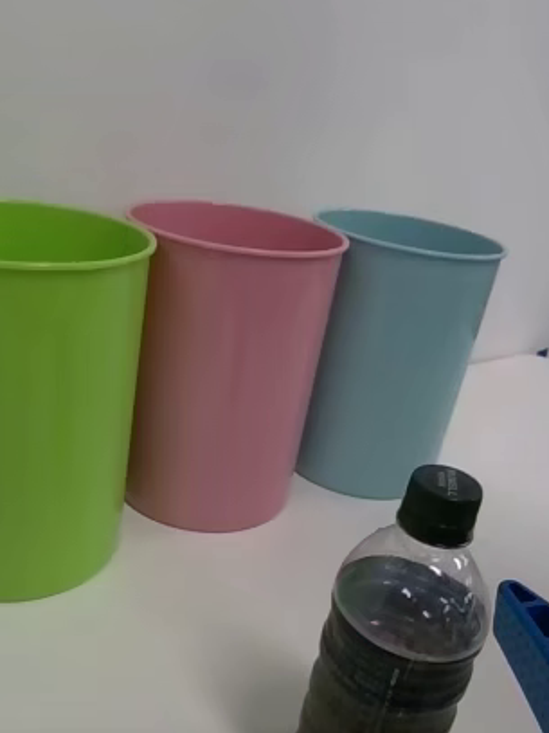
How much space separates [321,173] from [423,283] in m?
0.172

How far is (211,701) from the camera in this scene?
0.389 metres

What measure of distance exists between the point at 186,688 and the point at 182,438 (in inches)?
6.89

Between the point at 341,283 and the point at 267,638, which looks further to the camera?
the point at 341,283

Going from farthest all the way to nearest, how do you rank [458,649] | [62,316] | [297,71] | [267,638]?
[297,71], [267,638], [62,316], [458,649]

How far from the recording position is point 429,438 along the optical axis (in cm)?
61.9

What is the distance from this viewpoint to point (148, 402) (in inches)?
19.95

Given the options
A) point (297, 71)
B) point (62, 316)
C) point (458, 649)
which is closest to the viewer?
point (458, 649)

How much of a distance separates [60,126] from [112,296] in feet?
0.572

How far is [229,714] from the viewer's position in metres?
0.383

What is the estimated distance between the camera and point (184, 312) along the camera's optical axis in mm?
469

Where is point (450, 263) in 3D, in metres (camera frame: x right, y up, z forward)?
(0.131, 0.076, 0.540)

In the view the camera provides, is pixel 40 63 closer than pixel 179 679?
No

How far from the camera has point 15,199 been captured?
0.494 meters

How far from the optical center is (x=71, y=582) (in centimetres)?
45.0

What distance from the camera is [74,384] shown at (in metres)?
0.394

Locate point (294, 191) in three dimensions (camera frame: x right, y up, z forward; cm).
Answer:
(1.7, 15.5, 64.5)

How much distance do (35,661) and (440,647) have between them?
9.49 inches

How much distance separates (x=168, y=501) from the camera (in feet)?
1.734

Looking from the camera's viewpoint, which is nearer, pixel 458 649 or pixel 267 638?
pixel 458 649

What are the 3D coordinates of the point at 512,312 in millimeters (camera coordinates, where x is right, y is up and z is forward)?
(316, 71, 966)

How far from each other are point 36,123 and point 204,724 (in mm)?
397

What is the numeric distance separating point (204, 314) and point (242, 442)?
102mm
